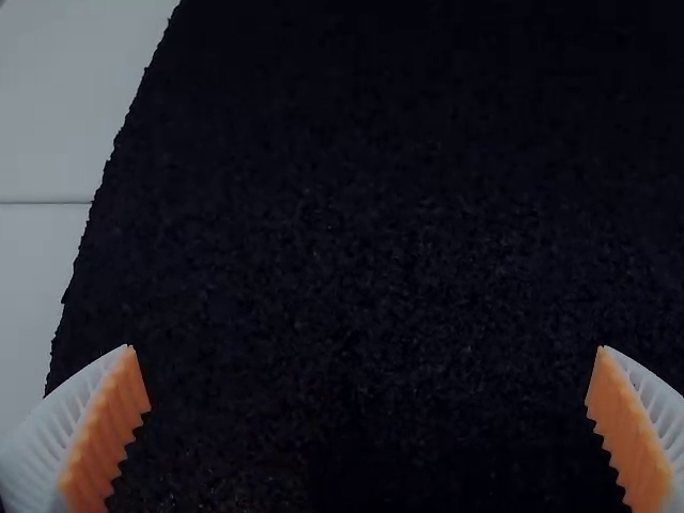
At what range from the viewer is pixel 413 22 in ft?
0.807

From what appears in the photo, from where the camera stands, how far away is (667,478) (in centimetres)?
8.2

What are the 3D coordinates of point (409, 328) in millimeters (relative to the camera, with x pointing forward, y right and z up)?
(192, 12, -20)

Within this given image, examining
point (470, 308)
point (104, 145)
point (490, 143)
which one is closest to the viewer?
point (470, 308)

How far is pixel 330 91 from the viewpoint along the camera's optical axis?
23.3cm

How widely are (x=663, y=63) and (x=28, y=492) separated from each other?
28.3cm

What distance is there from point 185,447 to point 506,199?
14.2 cm

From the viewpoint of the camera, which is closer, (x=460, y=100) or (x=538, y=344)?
(x=538, y=344)

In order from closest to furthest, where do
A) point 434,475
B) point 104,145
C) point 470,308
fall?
point 434,475 → point 470,308 → point 104,145

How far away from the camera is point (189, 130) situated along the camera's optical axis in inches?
9.11

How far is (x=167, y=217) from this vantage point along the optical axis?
0.216 metres

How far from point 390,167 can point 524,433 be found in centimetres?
10.7

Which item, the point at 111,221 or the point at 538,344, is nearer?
the point at 538,344

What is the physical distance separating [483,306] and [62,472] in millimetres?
144

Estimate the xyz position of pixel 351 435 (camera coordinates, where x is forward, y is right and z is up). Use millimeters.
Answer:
(179, -7, -53)

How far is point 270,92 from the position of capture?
9.27 inches

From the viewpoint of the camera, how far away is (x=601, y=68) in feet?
0.754

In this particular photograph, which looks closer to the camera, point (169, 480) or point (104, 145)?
point (169, 480)

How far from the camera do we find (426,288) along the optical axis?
7.74 inches

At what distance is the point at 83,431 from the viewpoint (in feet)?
0.301

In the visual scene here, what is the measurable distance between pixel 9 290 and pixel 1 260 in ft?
0.061

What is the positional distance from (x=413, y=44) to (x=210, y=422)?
174 mm

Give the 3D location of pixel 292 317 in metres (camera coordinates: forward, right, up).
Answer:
(0.196, -0.027, -0.017)
